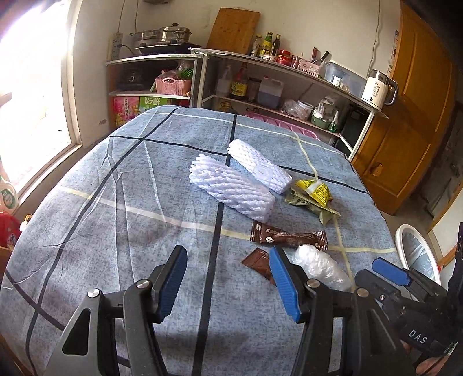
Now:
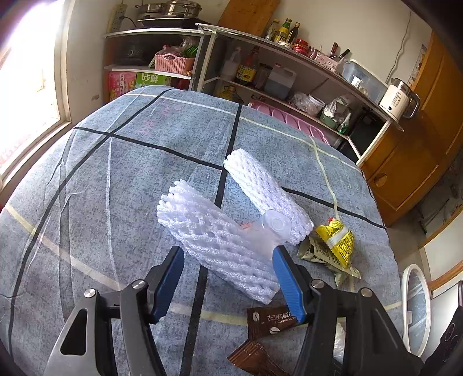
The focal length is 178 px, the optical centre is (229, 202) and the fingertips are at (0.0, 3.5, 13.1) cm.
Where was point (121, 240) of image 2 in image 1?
[164, 193]
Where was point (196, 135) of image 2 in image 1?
[205, 137]
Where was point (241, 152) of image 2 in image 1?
[238, 141]
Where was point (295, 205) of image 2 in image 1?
[277, 167]
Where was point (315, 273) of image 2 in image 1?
[301, 214]
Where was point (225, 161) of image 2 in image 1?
[228, 148]
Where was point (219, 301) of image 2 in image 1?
[232, 223]
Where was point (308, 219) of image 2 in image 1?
[288, 175]
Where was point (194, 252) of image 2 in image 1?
[215, 193]
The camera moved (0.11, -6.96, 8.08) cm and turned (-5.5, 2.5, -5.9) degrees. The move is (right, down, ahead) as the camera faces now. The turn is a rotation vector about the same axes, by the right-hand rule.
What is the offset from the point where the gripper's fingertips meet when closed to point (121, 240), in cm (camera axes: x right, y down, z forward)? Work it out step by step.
Same point in image 1: (164, 193)
Lens distortion: too large to triangulate
Depth by eye ≈ 12.2 cm
Right of the camera ≈ -8.7 cm
Down from the camera ≈ 3.1 cm
From the fingertips = (right, down, depth) - fingertips = (-8.7, 3.1, 12.2) - (0.0, 3.5, 13.1) = (-8.7, -0.4, -0.9) cm
Would closing now pinch that exact spot? no
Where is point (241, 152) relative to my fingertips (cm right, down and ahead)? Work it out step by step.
Same point in image 1: (238, 141)
Lens distortion: too large to triangulate
Depth by eye ≈ 18.3 cm
Right of the camera ≈ 1.2 cm
Down from the camera ≈ -5.3 cm
From the fingertips = (right, down, depth) - fingertips = (1.2, -5.3, 18.3) - (0.0, 3.5, 13.1) = (1.2, -8.8, 5.2) cm
Would closing now pinch that exact spot? no
